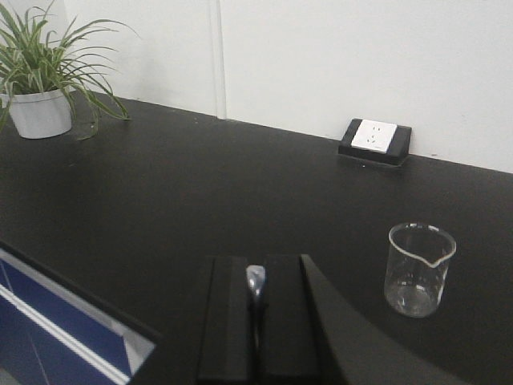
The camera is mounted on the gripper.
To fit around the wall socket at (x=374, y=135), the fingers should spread 8.3 centimetres.
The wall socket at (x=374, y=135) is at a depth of 95.3 centimetres.
